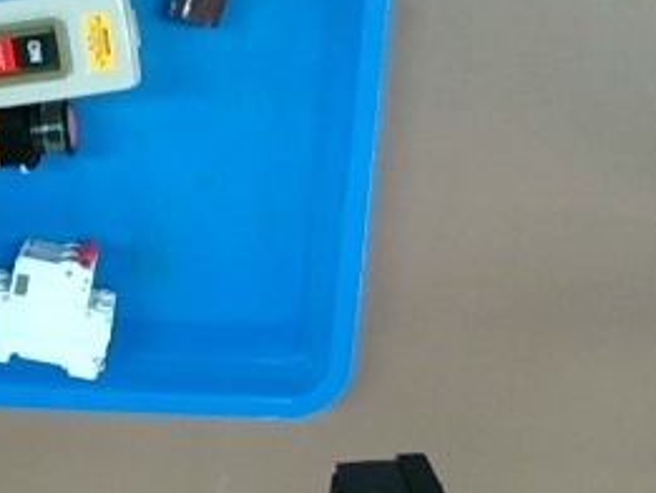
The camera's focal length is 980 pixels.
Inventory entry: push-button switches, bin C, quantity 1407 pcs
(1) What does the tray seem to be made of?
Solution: It seems to be made of plastic.
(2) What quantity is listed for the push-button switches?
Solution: The listed quantity is 1407 pcs.
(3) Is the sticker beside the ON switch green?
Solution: No, the sticker beside the ON switch is yellow.
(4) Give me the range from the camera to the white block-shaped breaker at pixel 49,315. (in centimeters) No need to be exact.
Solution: 55 cm.
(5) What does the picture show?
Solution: A blue tray holding a few electrical parts, including a switch box marked ON and a white breaker, sits on a brownish-grey surface.
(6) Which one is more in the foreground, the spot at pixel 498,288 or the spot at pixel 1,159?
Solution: The spot at pixel 1,159.
